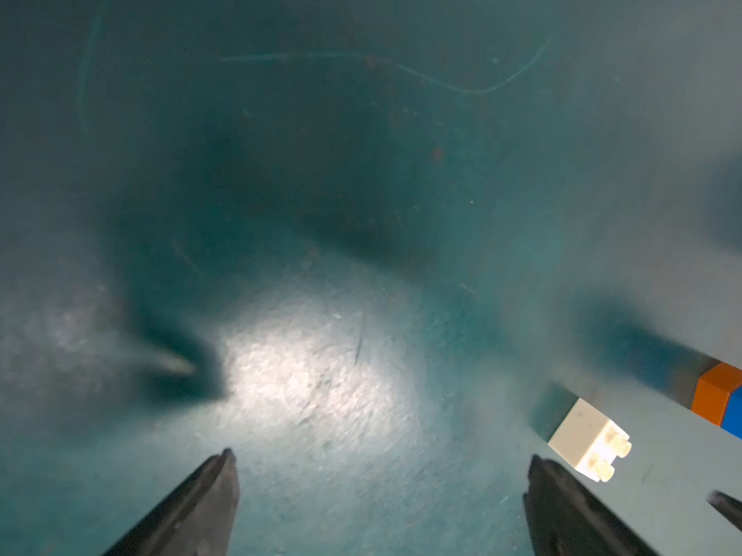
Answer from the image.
(1) Along the gripper's forward direction, how far do the fingertips have left to the orange brick near (722, 379) (centimetres)?
Solution: roughly 13.5cm
(2) The orange brick near (722, 379) sits on which side of the fingers, left or right?
Solution: right
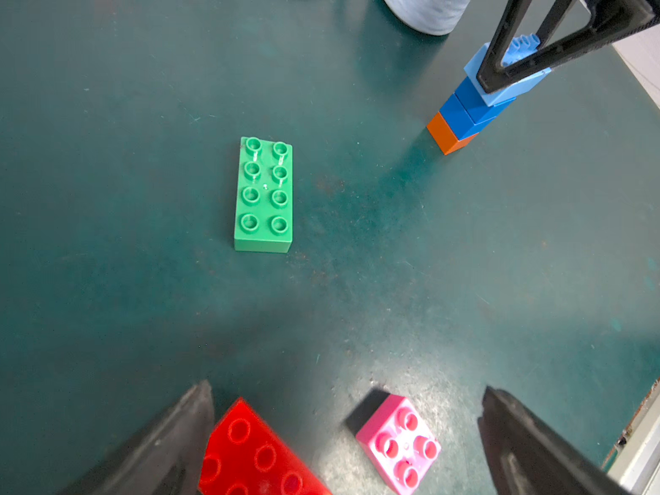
(3) Along the gripper's forward direction, how far do the fingertips have left to the long green brick near (262, 227) (centimetres)?
Solution: roughly 8.4cm
(4) The small pink brick near (397, 440) sits on which side of the fingers, left or right?
Solution: right
